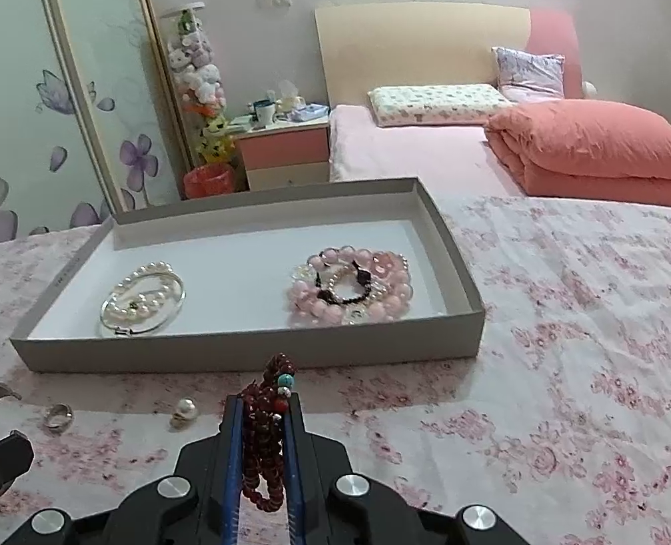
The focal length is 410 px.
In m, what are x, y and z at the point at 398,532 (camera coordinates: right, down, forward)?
(0.013, 0.044, 0.060)

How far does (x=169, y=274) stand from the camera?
1.072 ft

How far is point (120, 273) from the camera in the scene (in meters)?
0.356

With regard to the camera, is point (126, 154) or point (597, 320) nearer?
point (597, 320)

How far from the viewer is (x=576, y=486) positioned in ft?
0.516

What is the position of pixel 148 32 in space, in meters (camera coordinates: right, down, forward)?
(-0.949, -1.354, 1.812)

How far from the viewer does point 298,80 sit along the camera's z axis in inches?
81.81

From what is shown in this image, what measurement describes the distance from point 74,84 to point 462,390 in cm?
168.0

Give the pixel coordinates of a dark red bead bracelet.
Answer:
(263, 444)

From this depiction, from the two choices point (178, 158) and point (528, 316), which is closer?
point (528, 316)

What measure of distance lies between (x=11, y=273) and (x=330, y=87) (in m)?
1.935

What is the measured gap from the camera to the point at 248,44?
1.959m

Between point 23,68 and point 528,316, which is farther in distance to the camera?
point 23,68

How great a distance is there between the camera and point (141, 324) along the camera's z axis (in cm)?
28.6

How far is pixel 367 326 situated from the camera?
0.720 feet

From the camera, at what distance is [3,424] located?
8.02 inches

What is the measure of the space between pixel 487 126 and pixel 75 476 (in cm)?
162.5

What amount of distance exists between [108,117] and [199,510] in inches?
72.30
